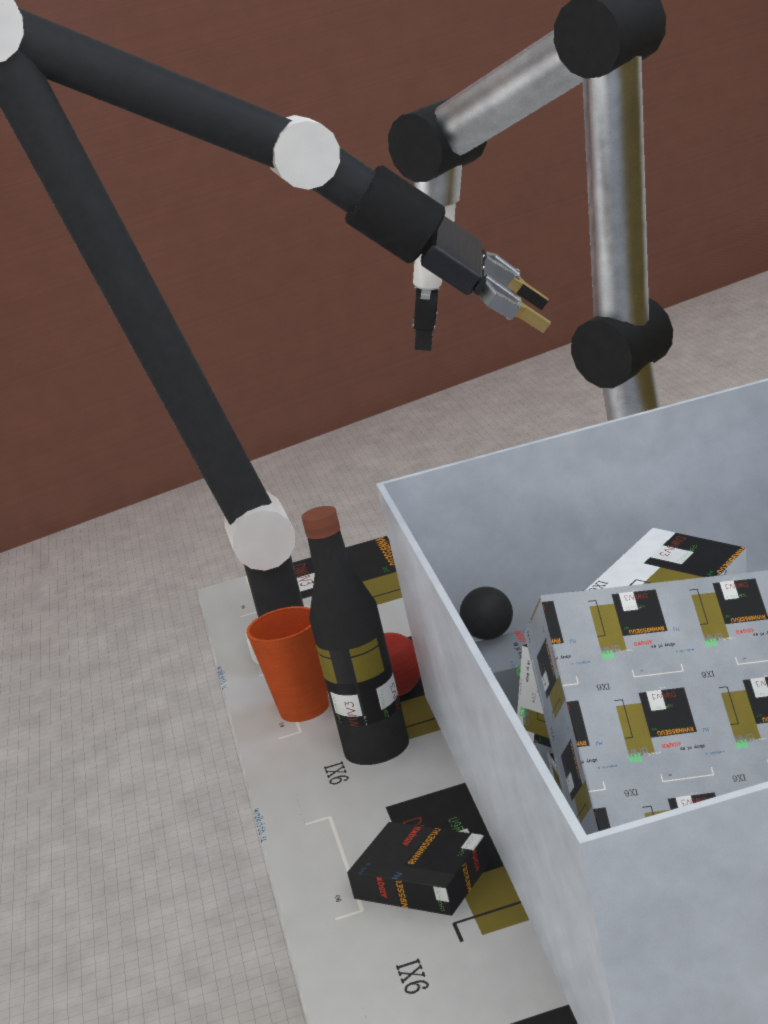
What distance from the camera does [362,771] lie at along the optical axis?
131.7 centimetres

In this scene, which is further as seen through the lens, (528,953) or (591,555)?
(591,555)

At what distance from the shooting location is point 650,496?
4.537 ft

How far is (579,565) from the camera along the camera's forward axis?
139.3 cm

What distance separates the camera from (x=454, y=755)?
4.248ft

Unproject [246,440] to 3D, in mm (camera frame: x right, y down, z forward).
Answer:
(-425, -221, 4648)

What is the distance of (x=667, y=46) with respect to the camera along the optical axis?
4.99 metres

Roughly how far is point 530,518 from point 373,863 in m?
0.37

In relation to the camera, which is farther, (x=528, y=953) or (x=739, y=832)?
(x=528, y=953)

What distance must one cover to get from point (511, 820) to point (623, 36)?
2.708 feet

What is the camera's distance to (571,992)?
0.96 m

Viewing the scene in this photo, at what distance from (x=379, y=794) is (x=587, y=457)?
0.35 m

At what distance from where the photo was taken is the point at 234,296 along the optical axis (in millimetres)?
4516

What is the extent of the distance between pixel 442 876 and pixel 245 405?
141.44 inches

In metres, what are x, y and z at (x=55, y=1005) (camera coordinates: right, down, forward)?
(-0.520, 0.781, 2.380)

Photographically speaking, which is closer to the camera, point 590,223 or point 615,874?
point 615,874

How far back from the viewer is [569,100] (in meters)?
4.87
